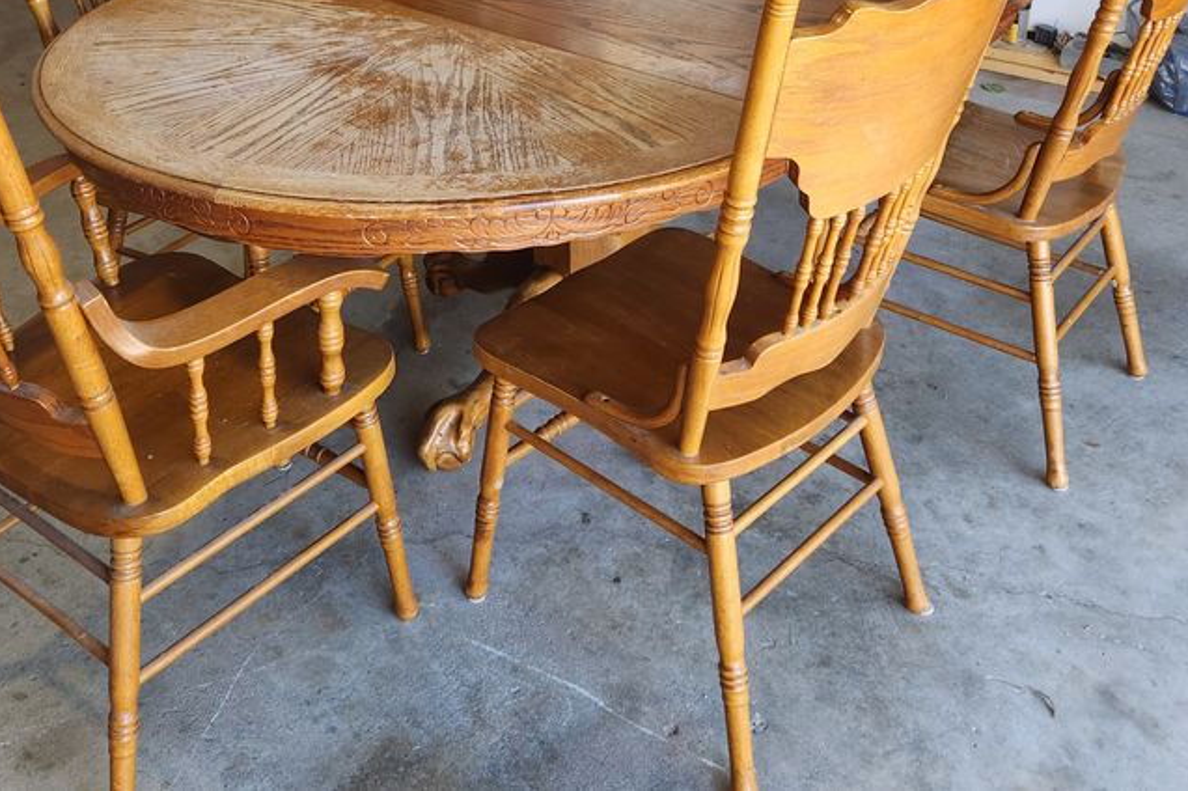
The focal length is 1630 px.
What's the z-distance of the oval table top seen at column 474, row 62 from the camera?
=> 2.21 m
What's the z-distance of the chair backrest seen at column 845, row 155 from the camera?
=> 1.74 m
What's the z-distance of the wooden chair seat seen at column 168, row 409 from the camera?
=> 2.05 m
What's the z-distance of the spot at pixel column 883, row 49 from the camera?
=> 1.69 m
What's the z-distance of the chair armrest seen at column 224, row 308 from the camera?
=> 1.86 m
